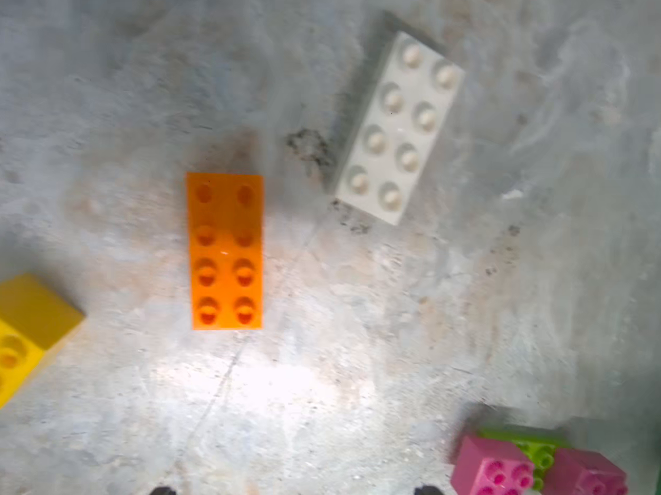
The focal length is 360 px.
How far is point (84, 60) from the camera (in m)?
0.14
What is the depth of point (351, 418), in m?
0.21
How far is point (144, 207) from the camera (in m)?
0.16
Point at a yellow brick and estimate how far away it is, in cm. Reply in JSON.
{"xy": [10, 326], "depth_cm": 13.2}
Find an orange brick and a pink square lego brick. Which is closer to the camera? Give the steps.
Orange brick: at (224, 198), depth ≈ 14.7 cm
Pink square lego brick: at (492, 475), depth ≈ 19.5 cm
Depths: 14.7 < 19.5
Closer to the camera: orange brick
